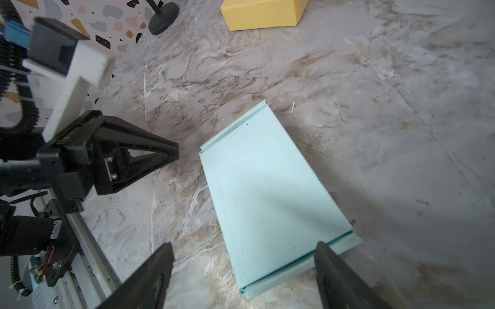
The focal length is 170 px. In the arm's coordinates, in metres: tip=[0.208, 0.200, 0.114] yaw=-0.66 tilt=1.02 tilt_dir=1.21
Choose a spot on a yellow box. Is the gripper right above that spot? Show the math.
Yellow box: pixel (246, 14)
Going straight down, the gripper lands at: (274, 250)
Offset right in the picture: about -0.018 m
Offset up in the picture: about 0.356 m
Picture right, in the arm's axes = (cos(yaw), sin(yaw)) = (cos(-0.66), sin(-0.66)) = (0.790, -0.613)
Picture up, in the arm's axes = (-sin(yaw), cos(yaw)) = (0.613, 0.790)
Move = offset right * picture right + offset up * picture up = -0.018 * (0.790, -0.613) + 0.356 * (0.613, 0.790) = (0.204, 0.292) m
New position = tip + move = (0.208, 0.200) + (0.204, 0.292) = (0.412, 0.492) m
Length of the move = sqrt(0.204^2 + 0.292^2) = 0.356 m
Lined up (within 0.02 m)? 0.356 >= 0.02, so no
